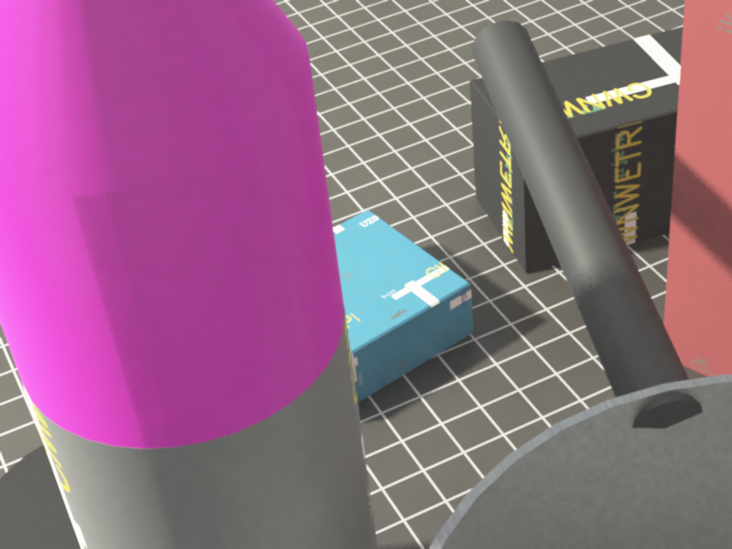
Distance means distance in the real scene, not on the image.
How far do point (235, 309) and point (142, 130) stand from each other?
0.05 metres

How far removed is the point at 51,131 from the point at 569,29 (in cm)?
53.1

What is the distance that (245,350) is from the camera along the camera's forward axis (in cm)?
31.7

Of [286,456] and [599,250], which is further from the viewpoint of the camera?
[599,250]

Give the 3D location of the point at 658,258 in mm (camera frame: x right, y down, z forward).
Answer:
(131, -7, 604)

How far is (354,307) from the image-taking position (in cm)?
55.4

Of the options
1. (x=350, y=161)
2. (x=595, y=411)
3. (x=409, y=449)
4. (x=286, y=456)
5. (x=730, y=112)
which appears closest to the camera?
(x=286, y=456)

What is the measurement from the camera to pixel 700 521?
420mm

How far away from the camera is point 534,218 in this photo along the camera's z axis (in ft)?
1.92

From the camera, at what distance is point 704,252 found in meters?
0.51

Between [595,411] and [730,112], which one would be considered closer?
[595,411]

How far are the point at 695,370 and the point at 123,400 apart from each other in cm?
29.8

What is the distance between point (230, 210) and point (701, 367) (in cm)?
30.5

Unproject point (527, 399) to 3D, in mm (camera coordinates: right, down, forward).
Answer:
(65, 50, 545)

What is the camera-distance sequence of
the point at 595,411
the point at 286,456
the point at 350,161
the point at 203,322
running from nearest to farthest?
the point at 203,322, the point at 286,456, the point at 595,411, the point at 350,161

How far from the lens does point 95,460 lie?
0.34 m

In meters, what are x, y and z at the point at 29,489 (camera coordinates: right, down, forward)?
(-0.132, 0.084, 0.527)

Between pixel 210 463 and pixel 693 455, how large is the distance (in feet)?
0.50

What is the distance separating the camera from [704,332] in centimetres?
53.1

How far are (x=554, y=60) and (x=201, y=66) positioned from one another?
357mm

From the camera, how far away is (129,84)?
27.6cm

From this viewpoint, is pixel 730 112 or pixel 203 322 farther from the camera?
pixel 730 112

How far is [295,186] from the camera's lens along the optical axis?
0.31 m
